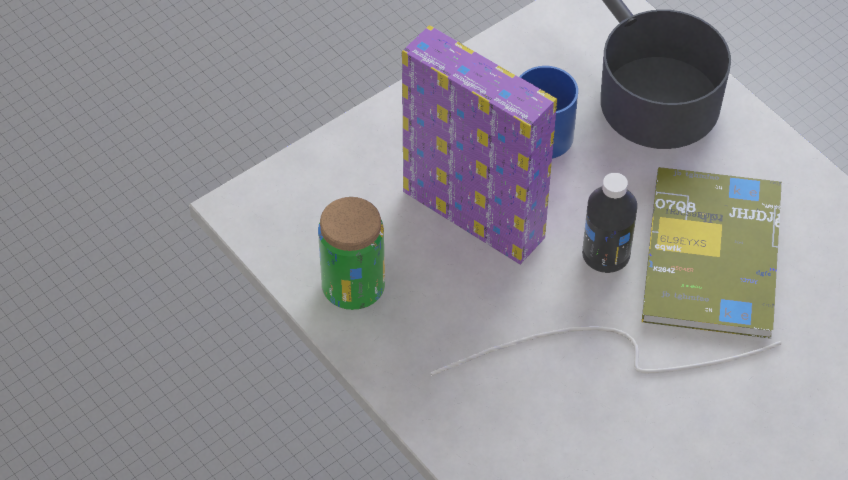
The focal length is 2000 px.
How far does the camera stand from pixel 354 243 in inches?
95.61

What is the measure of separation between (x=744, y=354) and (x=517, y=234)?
0.321 metres

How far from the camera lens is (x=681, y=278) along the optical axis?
100.36 inches

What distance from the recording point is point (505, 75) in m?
2.404

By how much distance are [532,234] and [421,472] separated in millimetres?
348

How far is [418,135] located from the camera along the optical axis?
99.71 inches

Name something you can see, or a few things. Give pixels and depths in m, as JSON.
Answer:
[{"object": "bottle", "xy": [609, 225], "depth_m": 2.495}, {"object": "pot", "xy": [663, 76], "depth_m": 2.769}]

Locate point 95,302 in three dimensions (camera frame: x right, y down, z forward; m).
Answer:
(-0.556, 0.106, 3.386)

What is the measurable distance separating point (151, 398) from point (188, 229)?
0.346 meters

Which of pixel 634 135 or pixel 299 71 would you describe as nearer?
pixel 634 135

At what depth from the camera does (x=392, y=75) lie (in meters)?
3.688

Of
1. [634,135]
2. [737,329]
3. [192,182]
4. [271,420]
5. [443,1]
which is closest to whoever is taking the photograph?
[737,329]

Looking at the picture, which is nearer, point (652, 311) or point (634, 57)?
point (652, 311)

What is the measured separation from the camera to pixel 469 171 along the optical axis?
2.511 metres

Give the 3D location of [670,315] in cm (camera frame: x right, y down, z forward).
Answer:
(31.0, 9.5, 251.5)

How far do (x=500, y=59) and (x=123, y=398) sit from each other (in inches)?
36.30

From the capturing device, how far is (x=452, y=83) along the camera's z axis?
2403mm

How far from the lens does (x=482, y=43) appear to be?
110.63 inches
